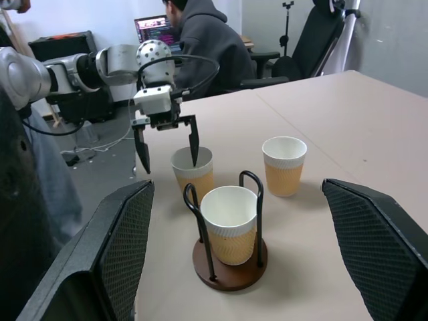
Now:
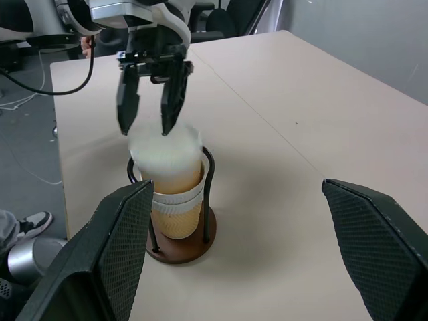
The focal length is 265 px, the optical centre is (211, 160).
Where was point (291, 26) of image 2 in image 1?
[361, 66]
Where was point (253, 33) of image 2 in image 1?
[319, 75]
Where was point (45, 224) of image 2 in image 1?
hidden
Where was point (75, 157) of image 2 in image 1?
hidden
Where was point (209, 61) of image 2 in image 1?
[273, 102]
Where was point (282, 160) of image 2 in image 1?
hidden
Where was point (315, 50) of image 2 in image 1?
[387, 87]
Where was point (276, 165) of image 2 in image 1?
hidden
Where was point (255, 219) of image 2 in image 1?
[314, 255]
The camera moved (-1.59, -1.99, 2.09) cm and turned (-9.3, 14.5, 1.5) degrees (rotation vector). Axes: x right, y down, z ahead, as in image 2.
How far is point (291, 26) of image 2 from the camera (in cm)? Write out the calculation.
In image 1: (361, 66)
Lens distortion: small
Without the rotation = (361, 66) rotated by (9.3, -14.5, -1.5) degrees = (286, 24)
Parallax in x = 286 - 291 = -5 px, too small to triangulate
Depth by eye ≈ 110.9 cm
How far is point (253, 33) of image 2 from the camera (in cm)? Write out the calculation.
In image 1: (319, 75)
Lens distortion: small
Without the rotation = (319, 75) rotated by (9.3, -14.5, -1.5) degrees = (248, 30)
Parallax in x = 248 - 253 = -5 px, too small to triangulate
Depth by eye ≈ 114.6 cm
